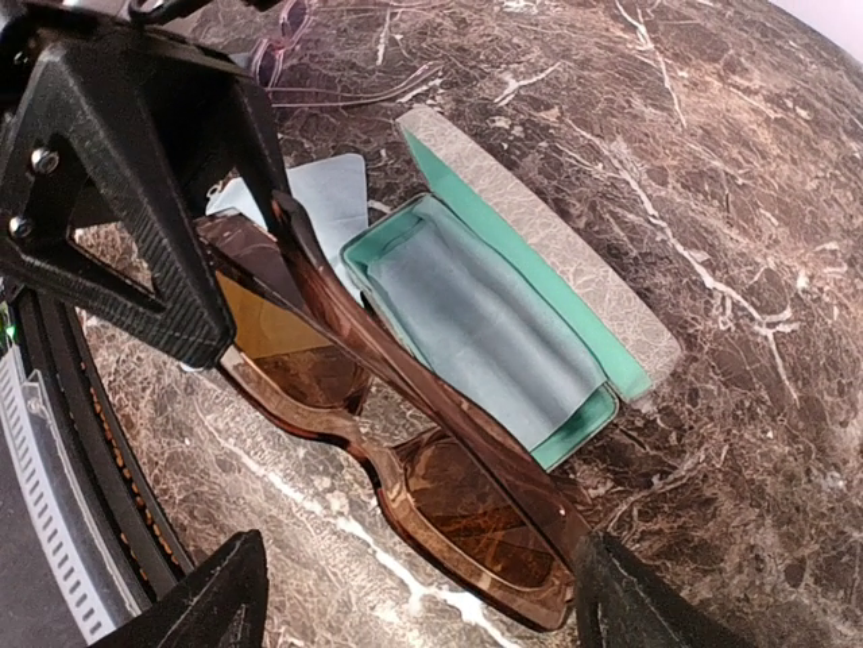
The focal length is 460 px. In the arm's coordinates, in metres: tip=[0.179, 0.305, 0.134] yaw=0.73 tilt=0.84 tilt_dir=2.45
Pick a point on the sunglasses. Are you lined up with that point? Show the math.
Sunglasses: pixel (444, 501)
Going straight down, the gripper lands at: (431, 552)
Error right in the picture ≈ 0.004 m
Error up in the picture ≈ 0.014 m
Picture right, in the arm's axes = (cos(yaw), sin(yaw)) = (cos(0.73), sin(0.73)) = (0.745, 0.667)
Picture up, in the arm's axes = (-sin(yaw), cos(yaw)) = (-0.667, 0.745)
Move = error right · picture right + error up · picture up = 0.004 · (0.745, 0.667) + 0.014 · (-0.667, 0.745) = (-0.006, 0.013) m
New position = tip + move = (0.179, 0.305) + (-0.006, 0.013) = (0.173, 0.318) m
Length of the move = √((-0.006)² + 0.013²) = 0.014 m
Lined up (within 0.02 m)? 0.014 < 0.02, so yes
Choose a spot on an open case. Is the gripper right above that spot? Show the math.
Open case: pixel (565, 257)
Going straight down, the gripper lands at: (431, 552)
Error right in the picture ≈ 0.046 m
Error up in the picture ≈ 0.095 m
Picture right, in the arm's axes = (cos(yaw), sin(yaw)) = (cos(0.73), sin(0.73)) = (0.745, 0.667)
Picture up, in the arm's axes = (-sin(yaw), cos(yaw)) = (-0.667, 0.745)
Move = error right · picture right + error up · picture up = 0.046 · (0.745, 0.667) + 0.095 · (-0.667, 0.745) = (-0.029, 0.101) m
New position = tip + move = (0.179, 0.305) + (-0.029, 0.101) = (0.150, 0.406) m
Length of the move = √((-0.029)² + 0.101²) = 0.105 m
Lined up (within 0.02 m)? 0.105 ≥ 0.02, so no
